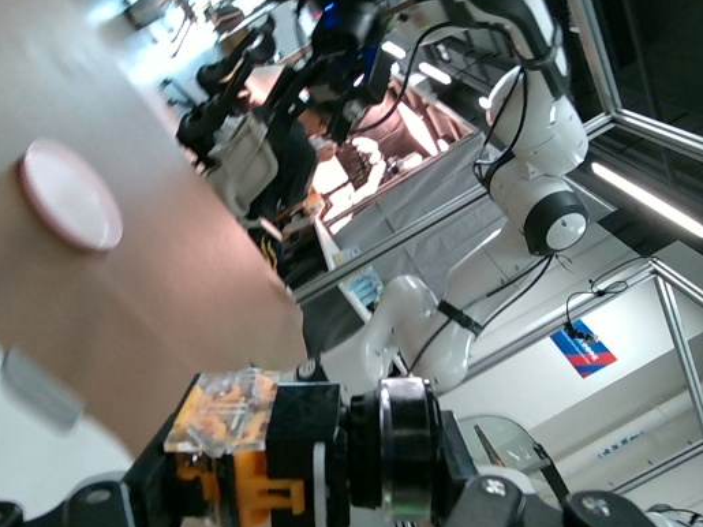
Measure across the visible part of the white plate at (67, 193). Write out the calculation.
True size ≈ 18.7 cm
Edge pixels: (26, 153), (117, 244)
Apparent size = √((117 − 26)² + (244 − 153)²) = 129 px
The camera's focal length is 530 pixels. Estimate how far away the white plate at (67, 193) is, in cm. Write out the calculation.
Distance = focal length × true size ÷ apparent size = 530 × 18.7 ÷ 129 = 76.8 cm
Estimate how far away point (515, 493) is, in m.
0.109
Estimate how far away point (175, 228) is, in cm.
115.9
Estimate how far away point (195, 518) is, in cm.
11.9
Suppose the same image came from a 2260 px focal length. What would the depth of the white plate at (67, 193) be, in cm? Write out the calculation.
Distance = focal length × true size ÷ apparent size = 2260 × 18.7 ÷ 129 = 327.6 cm
